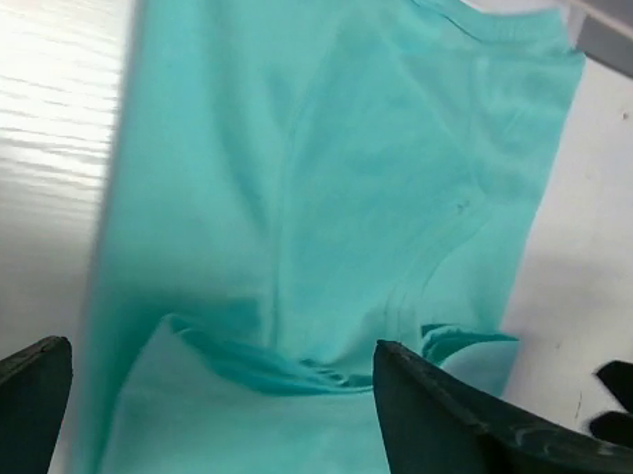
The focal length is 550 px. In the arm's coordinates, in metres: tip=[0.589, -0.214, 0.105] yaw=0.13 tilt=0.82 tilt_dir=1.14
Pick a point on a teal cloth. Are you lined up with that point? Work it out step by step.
Teal cloth: at (340, 133)
Spot straight below the gripper: (128, 294)
Gap right in the image ≈ 0.100 m
Gap up in the image ≈ 0.065 m
Image right, in the arm's axes = (cos(yaw), sin(yaw)) = (cos(0.13), sin(0.13)) = (0.992, 0.130)
Image up, in the arm's axes = (-sin(yaw), cos(yaw)) = (-0.130, 0.992)
Move = gap right × image right + gap up × image up = 0.100 × (0.992, 0.130) + 0.065 × (-0.130, 0.992) = (0.091, 0.077) m
Target = tip + move = (0.589, -0.214) + (0.091, 0.077) = (0.680, -0.137) m
Length of the move = √(0.091² + 0.077²) = 0.119 m
Lined up (within 0.02 m)? 0.119 ≥ 0.02, so no
